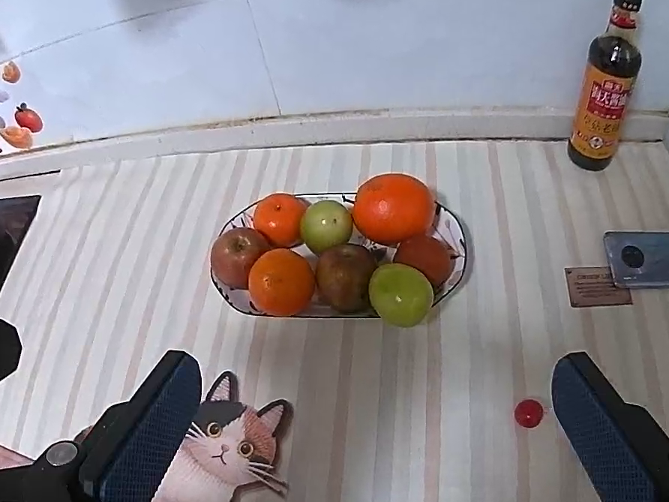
Panning which way, right or left, would bring the phone at (642,261) through the centre of the view before it exits? -> right
A point further along the ray from the phone at (642,261) past the green apple at (400,292) lies on which side of the green apple at (400,292), left or right? -> left
In a horizontally flipped copy of this image, which side of the soy sauce bottle at (613,61) would the green apple at (400,292) be on, left or right? -> right
